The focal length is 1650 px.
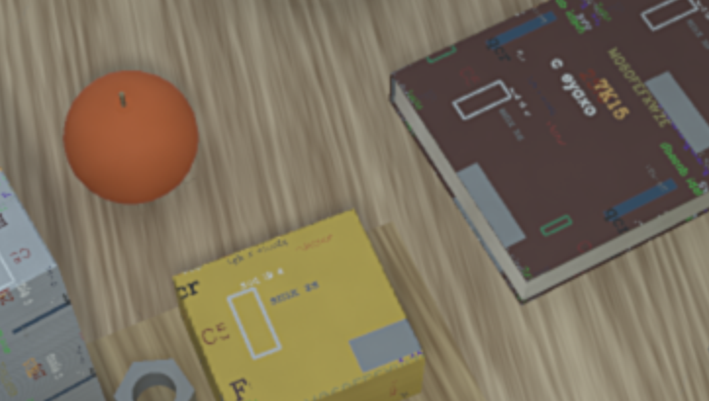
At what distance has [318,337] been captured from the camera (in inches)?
28.91

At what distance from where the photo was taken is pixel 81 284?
2.610 ft

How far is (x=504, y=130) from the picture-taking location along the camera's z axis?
80.5 centimetres

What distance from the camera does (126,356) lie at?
30.63 inches

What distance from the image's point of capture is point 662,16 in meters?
0.837

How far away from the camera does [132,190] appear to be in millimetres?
779

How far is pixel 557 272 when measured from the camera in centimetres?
78.4
